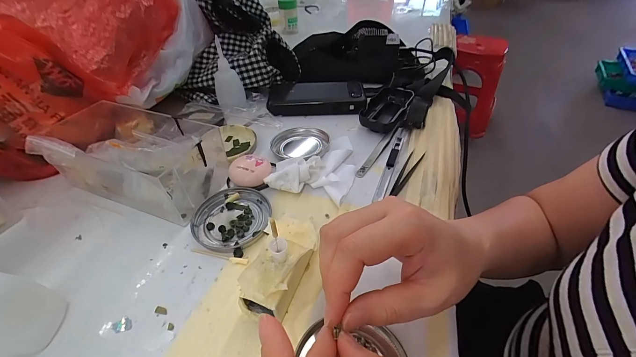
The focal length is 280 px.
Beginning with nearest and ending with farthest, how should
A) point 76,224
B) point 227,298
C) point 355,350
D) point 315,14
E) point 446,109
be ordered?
point 355,350 → point 227,298 → point 76,224 → point 446,109 → point 315,14

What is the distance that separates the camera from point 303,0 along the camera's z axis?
3.428ft

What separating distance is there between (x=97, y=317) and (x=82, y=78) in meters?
0.260

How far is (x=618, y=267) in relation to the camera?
0.609 feet

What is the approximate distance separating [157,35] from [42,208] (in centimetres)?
26.2

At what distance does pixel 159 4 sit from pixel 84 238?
1.028 feet

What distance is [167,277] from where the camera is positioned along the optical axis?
249 millimetres

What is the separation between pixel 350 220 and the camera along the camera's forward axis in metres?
0.177

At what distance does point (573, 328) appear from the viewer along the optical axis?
0.653 ft

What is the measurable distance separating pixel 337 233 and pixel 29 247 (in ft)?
1.051

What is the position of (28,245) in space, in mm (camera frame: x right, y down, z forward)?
(-290, 67, 279)

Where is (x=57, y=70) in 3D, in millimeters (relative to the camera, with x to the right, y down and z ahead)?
(-279, -116, 299)

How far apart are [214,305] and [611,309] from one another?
282 millimetres

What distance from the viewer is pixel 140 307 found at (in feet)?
0.755

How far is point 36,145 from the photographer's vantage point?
28.1 cm

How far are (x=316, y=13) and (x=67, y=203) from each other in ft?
3.332

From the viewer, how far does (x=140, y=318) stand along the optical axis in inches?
8.81

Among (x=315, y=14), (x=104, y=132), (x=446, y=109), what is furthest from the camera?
(x=315, y=14)

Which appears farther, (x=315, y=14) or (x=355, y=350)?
(x=315, y=14)

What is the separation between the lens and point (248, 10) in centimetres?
53.4

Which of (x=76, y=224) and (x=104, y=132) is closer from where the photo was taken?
(x=76, y=224)

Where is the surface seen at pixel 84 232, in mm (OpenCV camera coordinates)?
(-241, 56, 288)

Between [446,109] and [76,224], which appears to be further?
[446,109]
